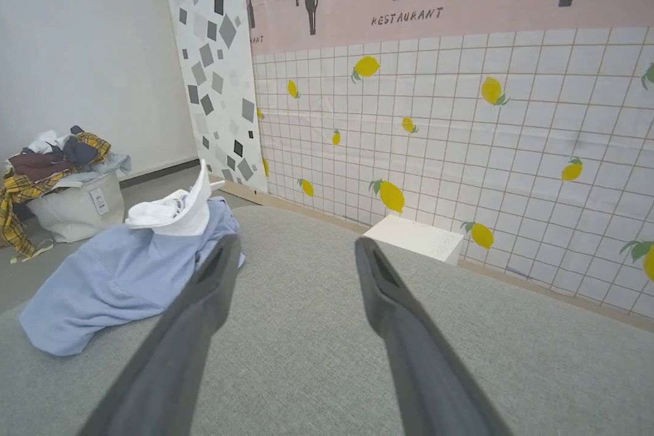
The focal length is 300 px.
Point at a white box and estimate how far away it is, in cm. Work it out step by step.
Location: (415, 240)
Opposite edges: (374, 225), (460, 250)
Size in pixels = sqrt((460 - 374)^2 + (250 - 225)^2) = 90 px
Real size ≈ 23.2 cm
Distance from the camera = focal length * real size / size in pixels = 300 * 23.2 / 90 = 77.3 cm
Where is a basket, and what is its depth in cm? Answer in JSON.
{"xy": [74, 209], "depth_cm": 122.8}
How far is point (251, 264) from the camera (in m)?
0.374
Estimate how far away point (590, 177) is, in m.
0.579
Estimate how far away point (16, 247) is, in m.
1.191
